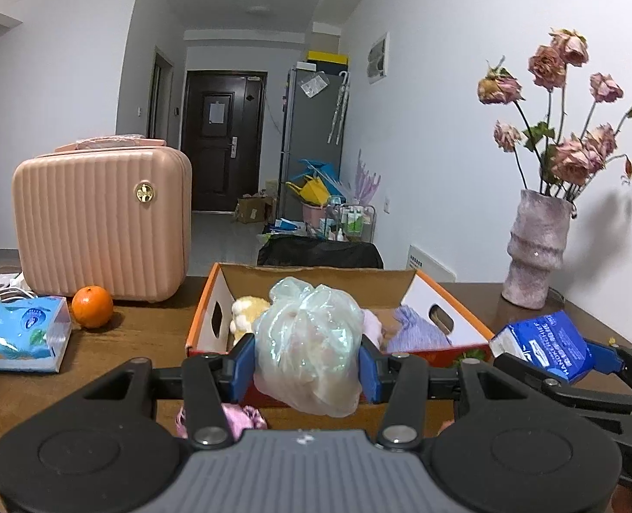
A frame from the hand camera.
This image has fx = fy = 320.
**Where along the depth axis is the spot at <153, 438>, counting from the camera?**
~5.2 cm

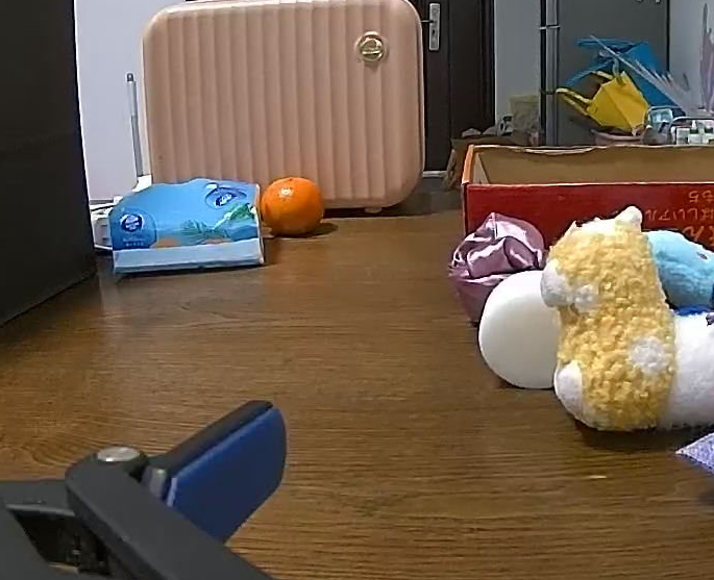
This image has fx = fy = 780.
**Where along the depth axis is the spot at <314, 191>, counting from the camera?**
~76.7 cm

